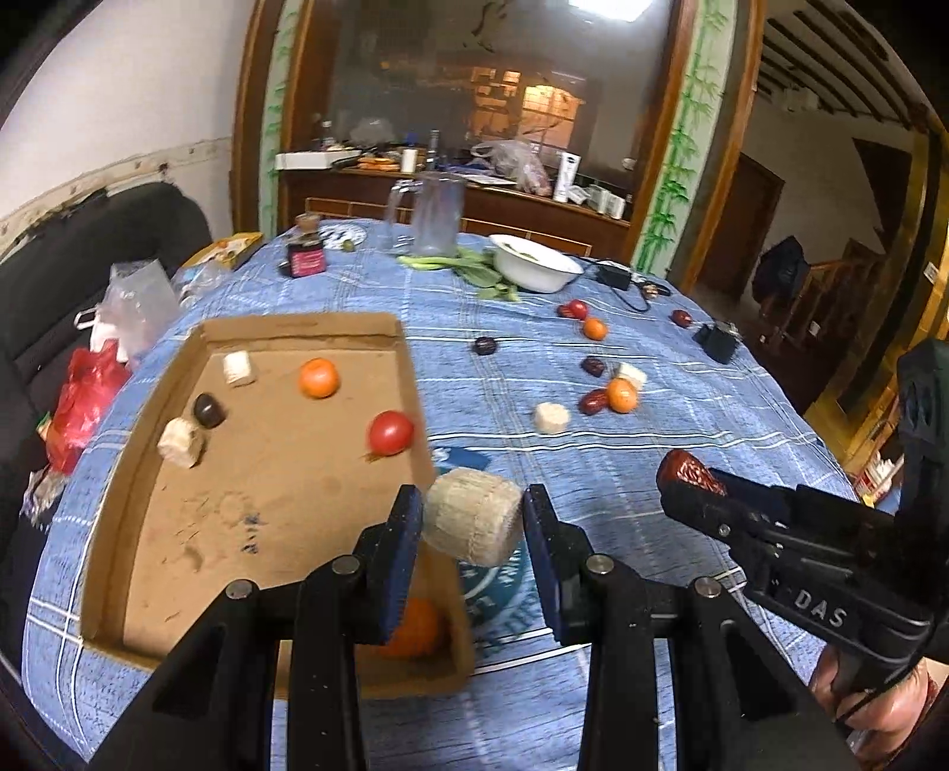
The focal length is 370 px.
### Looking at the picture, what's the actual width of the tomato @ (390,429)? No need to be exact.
3 centimetres.

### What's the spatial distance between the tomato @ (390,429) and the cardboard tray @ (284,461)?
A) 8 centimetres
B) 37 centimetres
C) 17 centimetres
A)

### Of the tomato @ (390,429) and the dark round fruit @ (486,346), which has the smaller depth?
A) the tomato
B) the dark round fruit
A)

